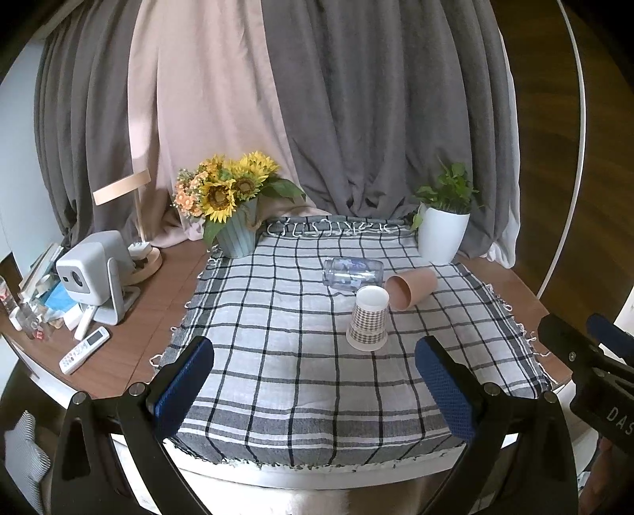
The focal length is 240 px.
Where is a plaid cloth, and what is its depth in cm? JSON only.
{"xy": [277, 357], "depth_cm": 37.8}
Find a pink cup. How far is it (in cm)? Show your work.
Pixel: (412, 286)
Edge pixels: (404, 270), (418, 303)
Span in the image = √((418 - 404)² + (303 - 270)²) = 36 px
Real span ≈ 6.9 cm
Depth = focal length · real span / span in the image = 240 · 6.9 / 36 = 46.0 cm
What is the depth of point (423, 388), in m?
0.313
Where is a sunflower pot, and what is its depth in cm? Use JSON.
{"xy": [237, 234], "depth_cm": 60.3}
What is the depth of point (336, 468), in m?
0.251
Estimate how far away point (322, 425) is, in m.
0.278
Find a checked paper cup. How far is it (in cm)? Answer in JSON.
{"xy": [367, 319], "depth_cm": 35.7}
